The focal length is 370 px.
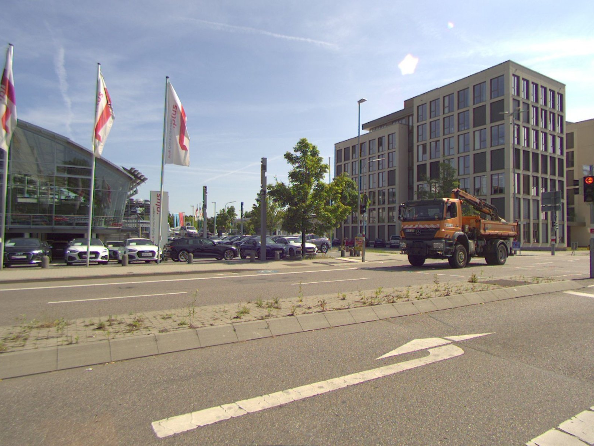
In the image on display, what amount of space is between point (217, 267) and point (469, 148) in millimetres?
55792

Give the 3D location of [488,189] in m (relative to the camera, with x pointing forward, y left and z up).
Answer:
(57.38, -29.18, 4.94)

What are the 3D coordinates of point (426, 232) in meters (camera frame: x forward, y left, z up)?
(17.36, -5.99, -0.40)

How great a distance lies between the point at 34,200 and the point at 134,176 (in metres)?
35.7

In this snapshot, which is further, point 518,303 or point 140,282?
point 140,282

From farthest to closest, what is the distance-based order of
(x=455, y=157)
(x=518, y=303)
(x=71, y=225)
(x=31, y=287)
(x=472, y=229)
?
(x=455, y=157) > (x=71, y=225) > (x=472, y=229) > (x=31, y=287) > (x=518, y=303)

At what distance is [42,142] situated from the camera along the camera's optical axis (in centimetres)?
3236

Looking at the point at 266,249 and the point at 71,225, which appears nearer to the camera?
the point at 266,249

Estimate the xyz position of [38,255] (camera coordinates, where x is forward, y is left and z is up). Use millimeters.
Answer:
(16173, 11849, -1429)

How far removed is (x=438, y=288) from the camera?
7.84 metres

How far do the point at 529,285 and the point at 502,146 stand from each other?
178ft

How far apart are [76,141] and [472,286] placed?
32700 mm

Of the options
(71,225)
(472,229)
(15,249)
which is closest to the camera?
(15,249)

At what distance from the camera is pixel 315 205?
21.2 meters

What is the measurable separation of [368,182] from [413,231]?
206 feet

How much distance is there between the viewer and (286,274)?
12.9 m

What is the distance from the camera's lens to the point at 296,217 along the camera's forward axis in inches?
839

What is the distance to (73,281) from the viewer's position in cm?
1076

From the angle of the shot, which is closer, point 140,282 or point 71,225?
point 140,282

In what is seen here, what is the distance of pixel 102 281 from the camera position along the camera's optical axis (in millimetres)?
10731

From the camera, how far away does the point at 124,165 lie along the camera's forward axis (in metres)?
33.4

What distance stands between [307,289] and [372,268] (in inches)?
260

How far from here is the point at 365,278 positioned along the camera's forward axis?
11.3 metres
